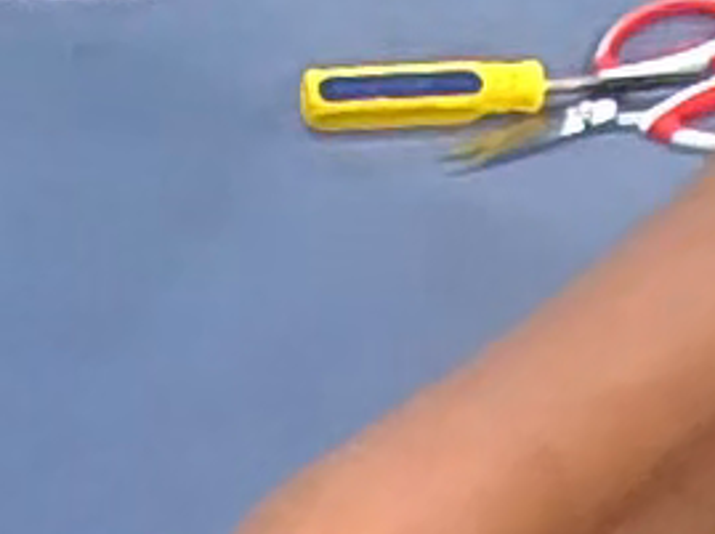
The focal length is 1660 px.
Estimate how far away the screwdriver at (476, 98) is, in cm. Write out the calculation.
Opposite edges: (299, 98), (694, 80)
Real size parallel to the image plane ≈ 18.7 cm
Size in the image = √((694 − 299)² + (98 − 80)²) = 395 px
Depth = focal length × real size ÷ size in the image = 1660 × 18.7 ÷ 395 = 78.6 cm
